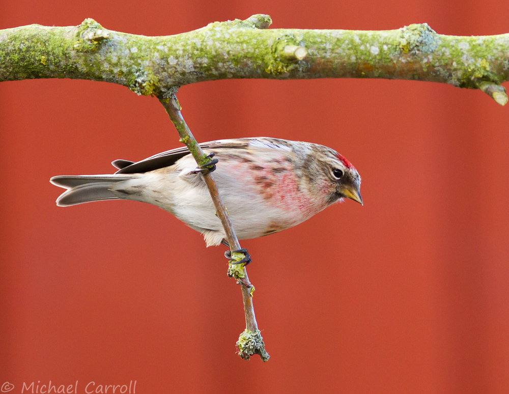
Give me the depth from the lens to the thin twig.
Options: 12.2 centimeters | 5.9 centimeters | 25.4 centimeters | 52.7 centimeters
25.4 centimeters
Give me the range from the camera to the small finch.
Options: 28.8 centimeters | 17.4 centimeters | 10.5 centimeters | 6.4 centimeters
28.8 centimeters
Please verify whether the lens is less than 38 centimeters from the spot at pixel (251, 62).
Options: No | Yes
Yes
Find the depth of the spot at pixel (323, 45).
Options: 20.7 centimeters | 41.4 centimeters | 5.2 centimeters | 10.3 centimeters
20.7 centimeters
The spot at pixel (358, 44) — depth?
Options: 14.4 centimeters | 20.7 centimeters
20.7 centimeters
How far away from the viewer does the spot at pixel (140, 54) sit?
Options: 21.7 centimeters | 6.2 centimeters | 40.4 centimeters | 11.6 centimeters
21.7 centimeters
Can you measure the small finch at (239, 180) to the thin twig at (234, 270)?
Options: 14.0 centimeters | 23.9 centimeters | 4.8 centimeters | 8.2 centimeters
4.8 centimeters
